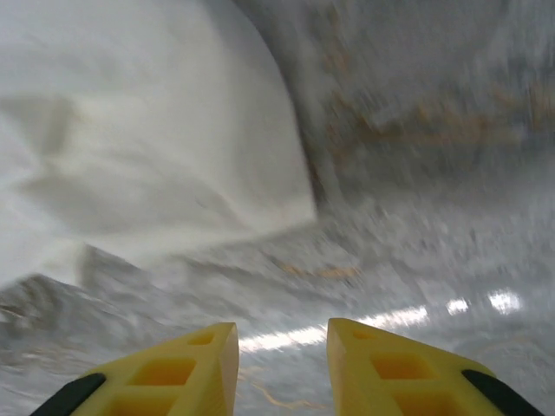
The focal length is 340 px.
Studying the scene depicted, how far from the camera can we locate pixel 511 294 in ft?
0.438

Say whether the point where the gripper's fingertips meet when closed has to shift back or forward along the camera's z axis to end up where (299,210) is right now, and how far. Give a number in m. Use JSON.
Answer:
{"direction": "forward", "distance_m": 0.052}

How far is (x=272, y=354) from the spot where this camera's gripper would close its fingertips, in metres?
0.080

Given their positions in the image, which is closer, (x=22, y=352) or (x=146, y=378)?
(x=146, y=378)

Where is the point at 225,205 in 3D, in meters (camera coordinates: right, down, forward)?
(-0.024, -0.001, 0.153)

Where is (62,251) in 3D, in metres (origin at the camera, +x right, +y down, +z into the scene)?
(-0.117, 0.023, 0.181)

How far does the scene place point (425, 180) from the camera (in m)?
0.131

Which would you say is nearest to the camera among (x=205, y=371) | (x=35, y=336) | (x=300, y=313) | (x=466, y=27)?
(x=205, y=371)

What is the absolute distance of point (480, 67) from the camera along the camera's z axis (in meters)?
0.119

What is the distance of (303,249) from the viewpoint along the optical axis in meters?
0.149

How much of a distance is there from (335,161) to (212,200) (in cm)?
5.7

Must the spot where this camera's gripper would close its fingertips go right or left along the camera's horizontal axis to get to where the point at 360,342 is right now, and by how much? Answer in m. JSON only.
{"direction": "right", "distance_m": 0.017}

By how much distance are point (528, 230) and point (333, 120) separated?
0.280 feet

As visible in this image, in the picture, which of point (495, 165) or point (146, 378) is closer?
point (146, 378)

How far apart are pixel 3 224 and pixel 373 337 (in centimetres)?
20.7

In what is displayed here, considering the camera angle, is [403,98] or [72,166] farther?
[72,166]

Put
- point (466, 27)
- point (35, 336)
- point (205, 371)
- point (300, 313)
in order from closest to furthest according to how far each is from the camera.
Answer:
point (205, 371)
point (466, 27)
point (300, 313)
point (35, 336)

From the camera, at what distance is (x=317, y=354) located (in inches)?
6.28

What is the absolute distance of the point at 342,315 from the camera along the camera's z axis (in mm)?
152

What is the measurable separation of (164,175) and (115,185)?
27mm

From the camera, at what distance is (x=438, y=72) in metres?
0.122

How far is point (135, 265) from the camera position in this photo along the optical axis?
0.565ft

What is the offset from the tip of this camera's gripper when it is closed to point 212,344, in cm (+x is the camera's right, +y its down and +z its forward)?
(-1.6, -0.5, -1.7)

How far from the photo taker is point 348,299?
0.150 meters

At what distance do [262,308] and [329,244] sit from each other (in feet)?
0.150

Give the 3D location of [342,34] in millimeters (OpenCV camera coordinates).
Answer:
(24, -66, 127)

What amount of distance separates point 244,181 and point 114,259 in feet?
0.274
